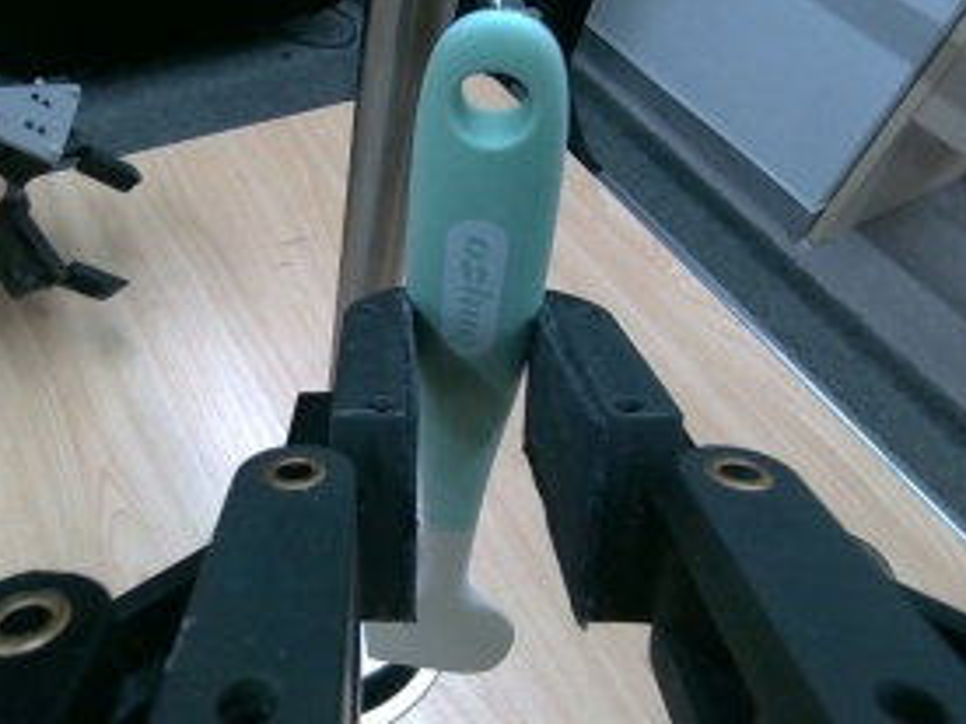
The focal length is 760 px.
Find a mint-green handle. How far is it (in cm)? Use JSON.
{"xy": [491, 148], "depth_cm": 8.6}
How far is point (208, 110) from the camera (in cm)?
163.5
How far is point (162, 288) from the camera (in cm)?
55.6
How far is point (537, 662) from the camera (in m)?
0.417
